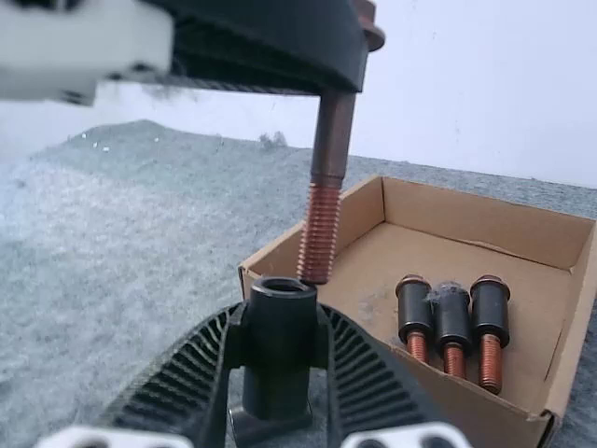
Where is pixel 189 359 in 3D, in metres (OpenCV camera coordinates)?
(-0.027, 0.031, 0.095)

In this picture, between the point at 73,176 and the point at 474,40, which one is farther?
the point at 73,176

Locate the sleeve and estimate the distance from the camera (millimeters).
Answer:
(277, 355), 112 millimeters

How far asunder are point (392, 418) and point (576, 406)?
0.150 metres

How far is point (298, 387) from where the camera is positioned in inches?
4.53

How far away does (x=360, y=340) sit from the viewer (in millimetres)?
104

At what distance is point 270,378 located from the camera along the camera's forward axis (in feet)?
0.371

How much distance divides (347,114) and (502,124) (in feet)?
1.049

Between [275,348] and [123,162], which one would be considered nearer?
[275,348]

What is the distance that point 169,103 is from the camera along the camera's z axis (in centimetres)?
59.2

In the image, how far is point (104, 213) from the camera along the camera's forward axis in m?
0.383

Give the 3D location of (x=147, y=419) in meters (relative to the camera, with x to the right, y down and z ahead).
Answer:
(-0.029, 0.035, 0.076)

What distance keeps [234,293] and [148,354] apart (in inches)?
2.42

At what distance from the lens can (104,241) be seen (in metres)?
0.336

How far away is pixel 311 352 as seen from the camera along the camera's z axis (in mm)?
115

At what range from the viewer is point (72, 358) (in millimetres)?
225

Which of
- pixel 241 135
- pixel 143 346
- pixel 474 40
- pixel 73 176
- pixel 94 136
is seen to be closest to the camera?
pixel 143 346

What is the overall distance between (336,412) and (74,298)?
248 mm
